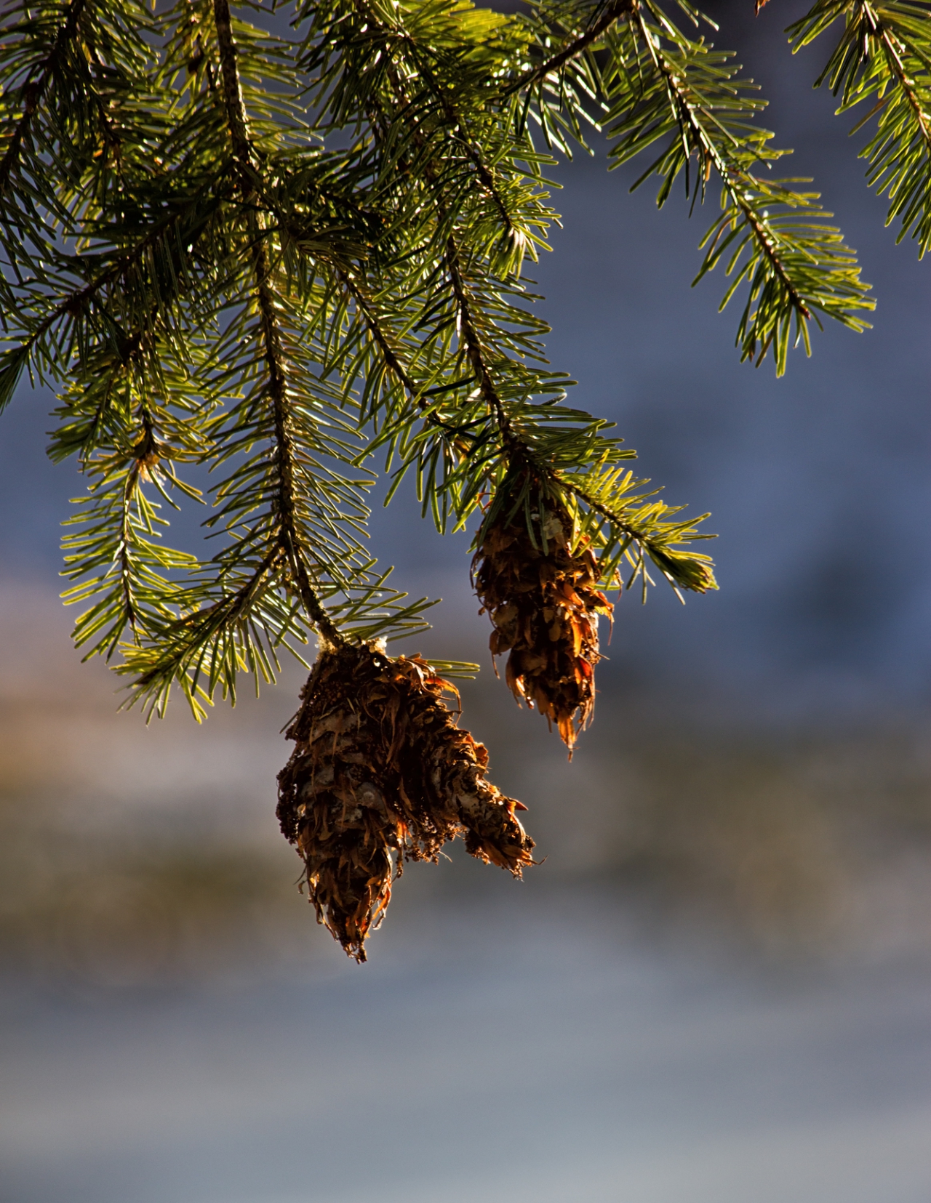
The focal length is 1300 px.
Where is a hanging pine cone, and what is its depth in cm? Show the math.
Position in the image: (385, 787)
Edges: (363, 960), (372, 648)
Size in the image = √((372 - 363)² + (960 - 648)²) = 312 px
Physical size ≈ 6.8 cm
Depth = focal length · physical size / size in the image = 1300 · 6.8 / 312 = 28.3 cm
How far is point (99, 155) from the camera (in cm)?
31.7
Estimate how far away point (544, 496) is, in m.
0.28
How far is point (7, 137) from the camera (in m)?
0.30
